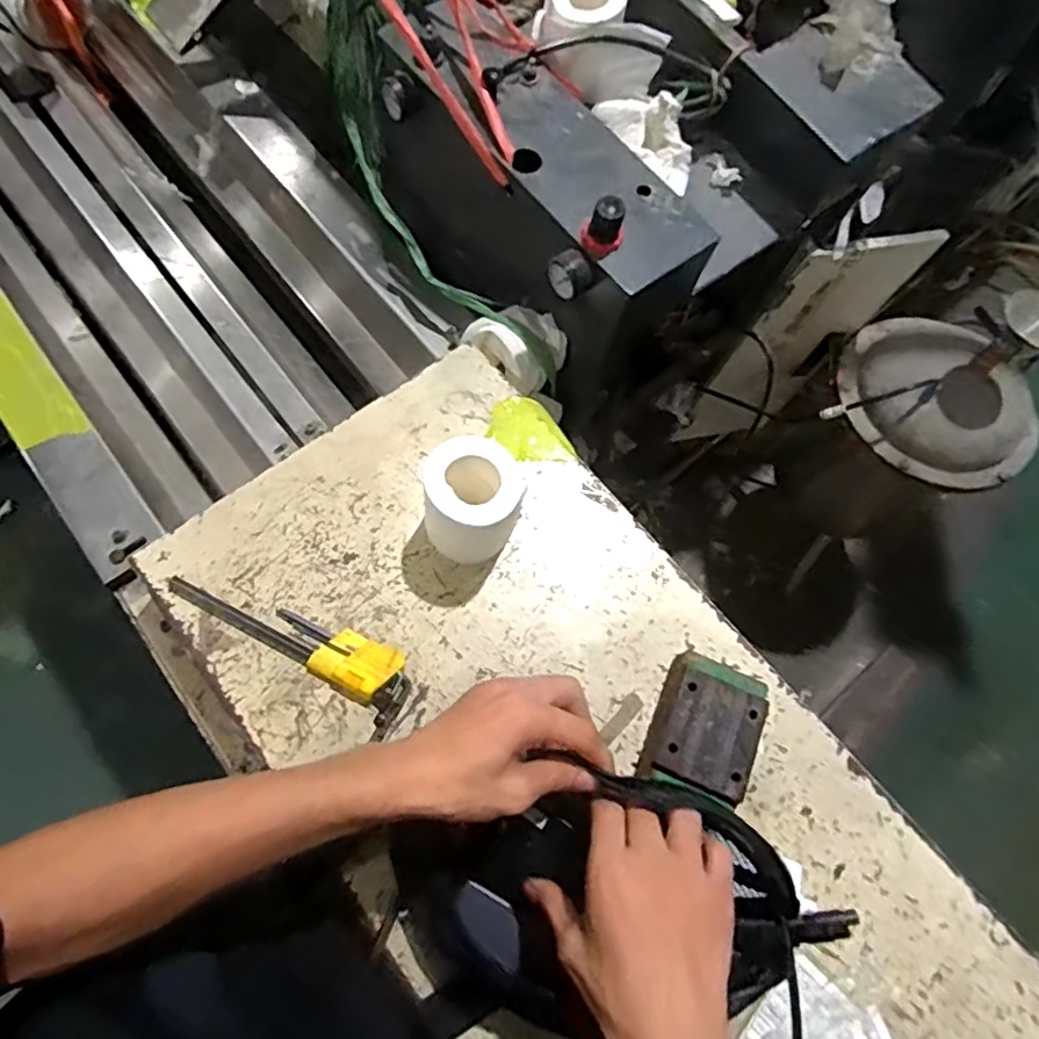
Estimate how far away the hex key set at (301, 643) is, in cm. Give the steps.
Edge pixels: (174, 576), (390, 733)
True size ≈ 22.3 cm
Size in the image = √((390 − 174)² + (733 − 576)²) = 267 px
Focal length ≈ 680 px
Depth = focal length × true size / size in the image = 680 × 22.3 / 267 = 56.8 cm
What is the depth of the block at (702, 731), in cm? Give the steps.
Edge pixels: (730, 667), (687, 786)
True size ≈ 10.2 cm
Size in the image = √((730 − 687)² + (786 − 667)²) = 127 px
Depth = focal length × true size / size in the image = 680 × 10.2 / 127 = 54.6 cm
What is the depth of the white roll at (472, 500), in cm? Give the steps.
Edge pixels: (472, 435), (472, 565)
True size ≈ 11.1 cm
Size in the image = 565 − 435 = 130 px
Depth = focal length × true size / size in the image = 680 × 11.1 / 130 = 58.1 cm
